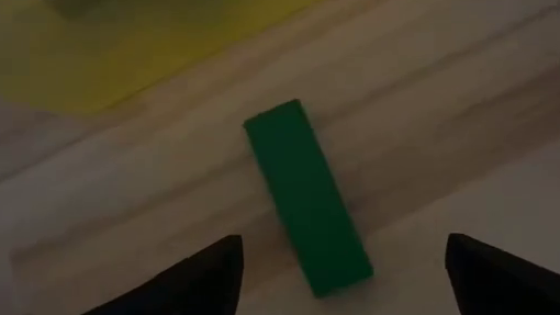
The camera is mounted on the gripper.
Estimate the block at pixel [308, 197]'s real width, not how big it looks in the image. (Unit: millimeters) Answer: roughly 26 millimeters
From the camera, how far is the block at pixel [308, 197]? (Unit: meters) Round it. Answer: 0.14 meters.
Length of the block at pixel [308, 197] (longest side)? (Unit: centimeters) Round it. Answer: About 8 centimeters, I think.
